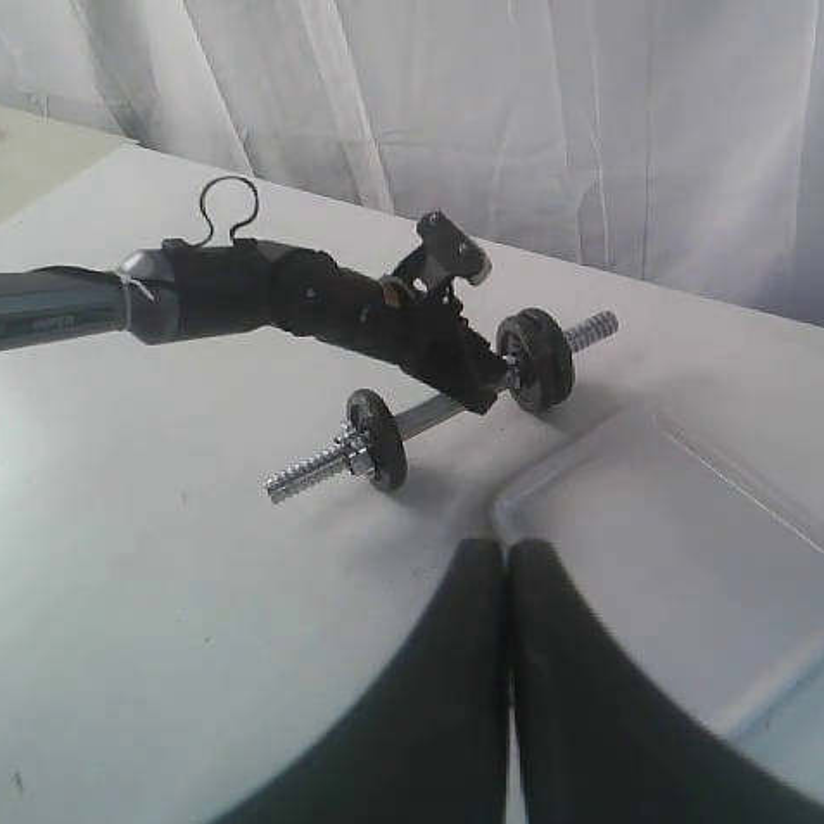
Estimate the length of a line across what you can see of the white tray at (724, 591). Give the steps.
Real size ~ 26.6 cm
Edge pixels: (571, 444), (811, 669)
Size in the image = sqrt((811 - 571)**2 + (669 - 444)**2) = 329 px
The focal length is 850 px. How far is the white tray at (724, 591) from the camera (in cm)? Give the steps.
Depth = focal length * real size / size in the image = 850 * 26.6 / 329 = 68.7 cm
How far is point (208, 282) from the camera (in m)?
0.554
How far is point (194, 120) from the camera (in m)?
1.350
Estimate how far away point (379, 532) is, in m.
0.727
